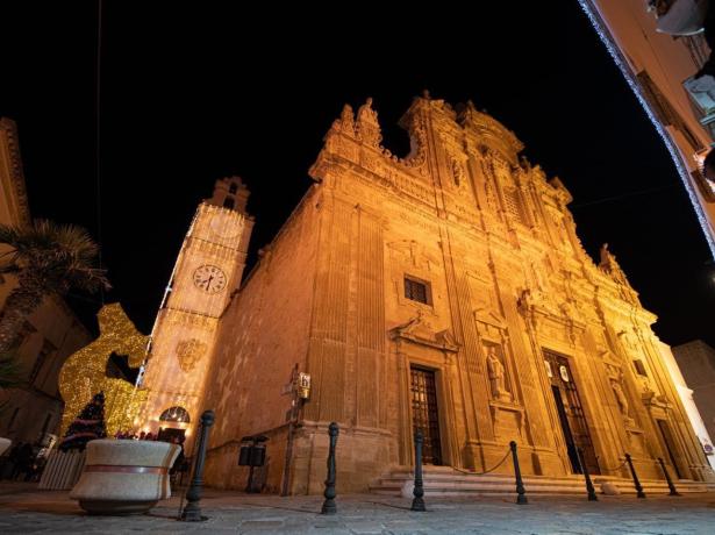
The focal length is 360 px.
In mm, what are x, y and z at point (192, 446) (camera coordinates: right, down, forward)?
(-8867, 9585, 19078)

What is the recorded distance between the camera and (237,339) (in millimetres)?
17594

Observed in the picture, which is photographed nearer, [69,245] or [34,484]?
[69,245]

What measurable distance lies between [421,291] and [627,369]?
40.1 feet

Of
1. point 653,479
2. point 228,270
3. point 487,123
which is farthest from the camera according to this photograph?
point 228,270

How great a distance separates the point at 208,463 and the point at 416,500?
12.1m

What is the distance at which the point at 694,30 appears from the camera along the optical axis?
2611mm

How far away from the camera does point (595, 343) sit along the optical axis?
16547mm

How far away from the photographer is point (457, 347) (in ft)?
36.8

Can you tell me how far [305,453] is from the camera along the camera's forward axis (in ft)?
24.0

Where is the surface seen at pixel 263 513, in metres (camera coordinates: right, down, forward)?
(-1.06, 2.76, 3.99)

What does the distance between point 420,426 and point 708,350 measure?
34.2m

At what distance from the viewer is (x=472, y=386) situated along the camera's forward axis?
1073 centimetres

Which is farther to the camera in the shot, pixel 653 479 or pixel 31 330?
pixel 31 330

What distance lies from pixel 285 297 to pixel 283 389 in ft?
12.5

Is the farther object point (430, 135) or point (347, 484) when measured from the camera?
point (430, 135)

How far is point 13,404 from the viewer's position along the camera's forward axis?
16922 mm

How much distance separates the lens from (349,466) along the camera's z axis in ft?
24.8

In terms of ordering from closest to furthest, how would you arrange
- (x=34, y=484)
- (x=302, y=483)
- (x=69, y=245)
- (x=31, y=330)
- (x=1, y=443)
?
1. (x=1, y=443)
2. (x=302, y=483)
3. (x=69, y=245)
4. (x=34, y=484)
5. (x=31, y=330)

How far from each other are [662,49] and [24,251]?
13935 mm

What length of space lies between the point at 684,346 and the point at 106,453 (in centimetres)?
4107

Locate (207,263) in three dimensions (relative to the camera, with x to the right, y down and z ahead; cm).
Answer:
(-1106, -30, 2619)

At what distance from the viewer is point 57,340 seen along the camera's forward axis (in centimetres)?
2020
